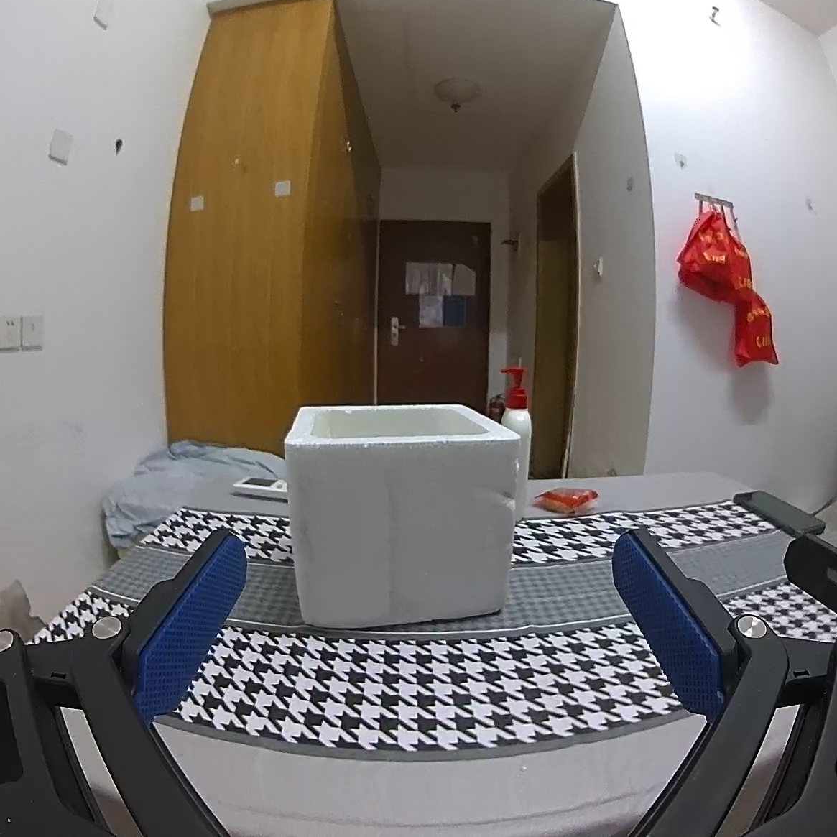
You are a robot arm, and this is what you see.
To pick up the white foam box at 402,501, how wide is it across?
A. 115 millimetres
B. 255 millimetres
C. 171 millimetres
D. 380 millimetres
C.
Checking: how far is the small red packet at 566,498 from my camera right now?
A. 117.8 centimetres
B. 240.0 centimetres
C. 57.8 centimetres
C.
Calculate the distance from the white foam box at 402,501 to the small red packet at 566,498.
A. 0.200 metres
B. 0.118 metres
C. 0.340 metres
C.
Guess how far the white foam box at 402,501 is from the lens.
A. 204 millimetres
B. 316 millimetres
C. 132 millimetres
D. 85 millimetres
B.
